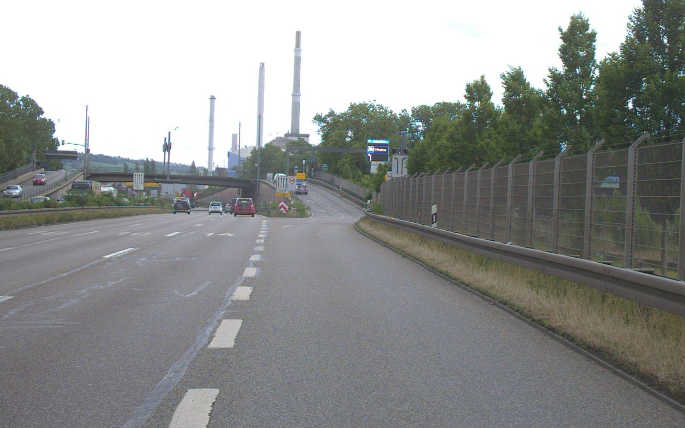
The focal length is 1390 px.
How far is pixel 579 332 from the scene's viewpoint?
14438 mm

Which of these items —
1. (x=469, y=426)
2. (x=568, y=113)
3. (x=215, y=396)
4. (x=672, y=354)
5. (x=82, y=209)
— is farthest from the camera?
(x=82, y=209)

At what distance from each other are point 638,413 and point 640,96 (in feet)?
63.0

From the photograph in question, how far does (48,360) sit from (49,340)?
5.71ft

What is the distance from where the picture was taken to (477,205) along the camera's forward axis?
3524cm

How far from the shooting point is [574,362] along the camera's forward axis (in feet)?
42.4

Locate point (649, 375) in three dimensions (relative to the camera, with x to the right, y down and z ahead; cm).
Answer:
(249, 131, 1129)

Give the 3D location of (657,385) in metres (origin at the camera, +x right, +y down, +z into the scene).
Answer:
(2.45, 1.33, 10.84)

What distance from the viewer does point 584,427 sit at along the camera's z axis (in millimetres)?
9328

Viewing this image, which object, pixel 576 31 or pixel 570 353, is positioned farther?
pixel 576 31

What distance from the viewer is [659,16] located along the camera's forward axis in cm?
2798

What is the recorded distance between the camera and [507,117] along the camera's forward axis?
5137 cm

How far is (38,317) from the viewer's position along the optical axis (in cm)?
1723

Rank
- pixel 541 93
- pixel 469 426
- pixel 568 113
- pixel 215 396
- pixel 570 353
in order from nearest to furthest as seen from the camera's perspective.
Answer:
pixel 469 426 < pixel 215 396 < pixel 570 353 < pixel 568 113 < pixel 541 93

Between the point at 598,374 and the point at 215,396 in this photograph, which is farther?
the point at 598,374

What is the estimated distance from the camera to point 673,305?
41.4ft

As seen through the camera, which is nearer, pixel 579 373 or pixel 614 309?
pixel 579 373

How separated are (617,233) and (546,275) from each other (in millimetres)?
1549

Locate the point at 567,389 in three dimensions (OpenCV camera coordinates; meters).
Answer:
(1.79, 1.39, 11.06)

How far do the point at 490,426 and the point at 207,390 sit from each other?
2706mm

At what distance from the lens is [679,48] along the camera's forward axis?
28414mm

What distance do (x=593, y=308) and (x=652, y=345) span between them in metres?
3.63

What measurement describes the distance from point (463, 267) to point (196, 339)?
13.1 metres
